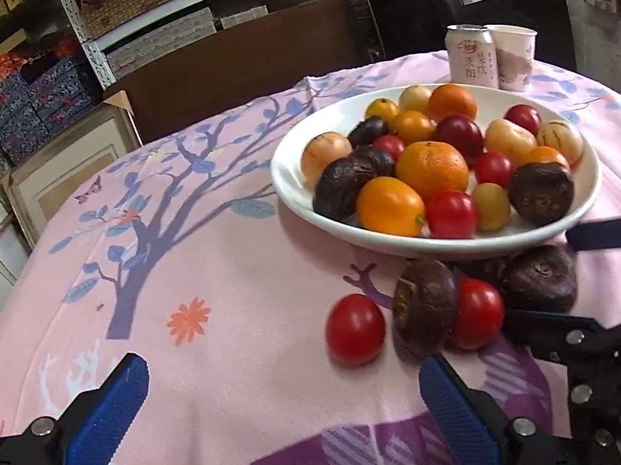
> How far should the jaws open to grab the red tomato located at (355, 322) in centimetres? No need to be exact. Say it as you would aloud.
Three centimetres
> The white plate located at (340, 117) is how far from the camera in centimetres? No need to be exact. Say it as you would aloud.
Thirty centimetres
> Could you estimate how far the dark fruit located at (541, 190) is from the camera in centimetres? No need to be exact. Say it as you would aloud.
Fourteen centimetres
